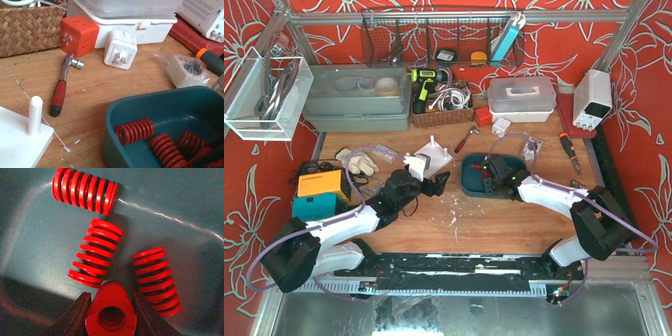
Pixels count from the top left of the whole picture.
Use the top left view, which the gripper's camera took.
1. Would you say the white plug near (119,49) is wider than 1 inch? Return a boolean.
True
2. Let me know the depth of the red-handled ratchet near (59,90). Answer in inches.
About 12.7 inches from the camera.
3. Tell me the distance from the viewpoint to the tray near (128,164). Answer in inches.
Somewhere near 8.2 inches.
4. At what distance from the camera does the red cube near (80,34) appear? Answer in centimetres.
The red cube near (80,34) sits about 39.3 centimetres away.
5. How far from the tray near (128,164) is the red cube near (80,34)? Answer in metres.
Around 0.274 metres.
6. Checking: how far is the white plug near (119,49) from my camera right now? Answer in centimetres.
It's roughly 41.6 centimetres from the lens.
